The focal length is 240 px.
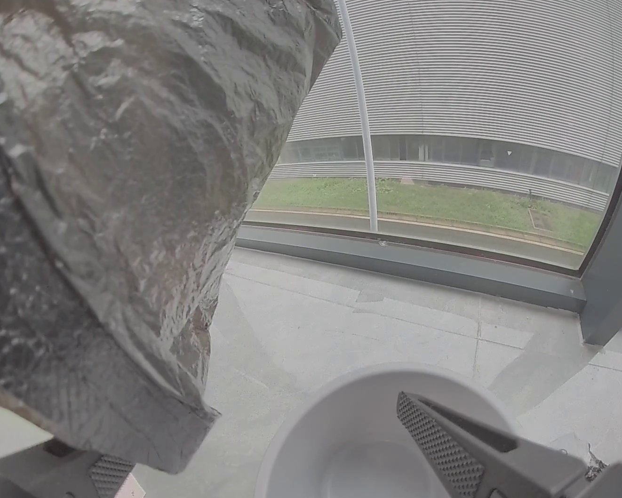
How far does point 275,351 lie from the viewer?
0.496 metres

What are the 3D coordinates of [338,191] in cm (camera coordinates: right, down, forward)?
(7.0, -14.6, 62.5)

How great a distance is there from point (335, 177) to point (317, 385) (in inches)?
18.44

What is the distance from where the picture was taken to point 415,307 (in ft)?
1.694

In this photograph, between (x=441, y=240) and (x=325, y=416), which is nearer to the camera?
(x=325, y=416)

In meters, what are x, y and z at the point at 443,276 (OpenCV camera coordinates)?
(0.307, 0.057, 0.532)

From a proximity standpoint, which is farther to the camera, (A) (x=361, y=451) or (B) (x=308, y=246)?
(B) (x=308, y=246)

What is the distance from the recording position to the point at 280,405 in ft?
1.310

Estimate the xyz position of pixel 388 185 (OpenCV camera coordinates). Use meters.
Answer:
(0.179, -0.145, 0.552)

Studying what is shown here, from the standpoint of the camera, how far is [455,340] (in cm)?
43.6

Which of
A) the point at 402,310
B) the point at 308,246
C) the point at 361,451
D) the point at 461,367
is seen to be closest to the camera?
the point at 361,451

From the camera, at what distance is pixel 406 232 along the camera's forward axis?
0.607 metres

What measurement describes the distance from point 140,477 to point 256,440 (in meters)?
0.271

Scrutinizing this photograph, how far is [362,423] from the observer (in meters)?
0.261

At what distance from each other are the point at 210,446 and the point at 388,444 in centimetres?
32.1

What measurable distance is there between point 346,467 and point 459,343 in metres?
0.310

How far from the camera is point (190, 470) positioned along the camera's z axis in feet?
0.998

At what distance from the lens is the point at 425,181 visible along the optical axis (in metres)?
0.507

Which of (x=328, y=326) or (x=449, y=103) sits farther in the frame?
(x=328, y=326)

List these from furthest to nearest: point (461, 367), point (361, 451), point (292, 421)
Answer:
point (461, 367), point (361, 451), point (292, 421)

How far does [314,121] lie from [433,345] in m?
0.536

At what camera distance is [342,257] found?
2.112ft

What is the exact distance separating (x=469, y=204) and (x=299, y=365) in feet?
1.638
